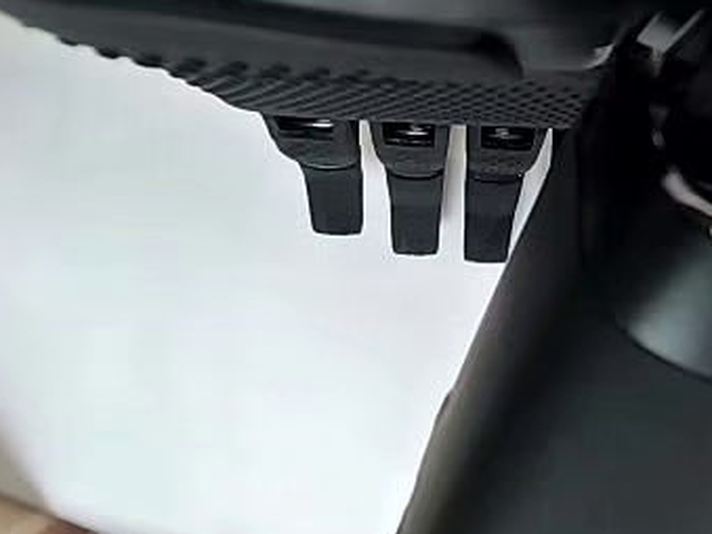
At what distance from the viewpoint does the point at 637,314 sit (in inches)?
2.23

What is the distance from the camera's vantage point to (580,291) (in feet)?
0.199

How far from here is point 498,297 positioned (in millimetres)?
74

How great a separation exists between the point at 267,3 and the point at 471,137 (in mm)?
95

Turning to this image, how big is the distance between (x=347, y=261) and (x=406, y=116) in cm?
12.5

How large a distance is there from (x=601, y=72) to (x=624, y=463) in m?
0.043

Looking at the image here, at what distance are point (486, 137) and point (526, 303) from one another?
0.080m

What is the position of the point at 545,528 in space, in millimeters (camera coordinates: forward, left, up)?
(72, -22, -30)

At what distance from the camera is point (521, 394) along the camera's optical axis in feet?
0.224

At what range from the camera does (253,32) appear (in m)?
0.062

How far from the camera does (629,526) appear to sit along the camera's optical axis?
0.067m

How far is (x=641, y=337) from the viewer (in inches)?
2.24

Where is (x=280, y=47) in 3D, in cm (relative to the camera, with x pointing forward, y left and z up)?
(6.4, 0.7, 2.2)

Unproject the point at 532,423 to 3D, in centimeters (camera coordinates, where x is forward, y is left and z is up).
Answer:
(6.8, -1.9, -1.7)

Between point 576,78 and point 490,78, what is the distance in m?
0.015

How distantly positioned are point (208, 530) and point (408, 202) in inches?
8.10

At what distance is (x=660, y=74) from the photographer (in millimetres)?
61

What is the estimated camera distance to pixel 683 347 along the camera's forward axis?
0.055 metres
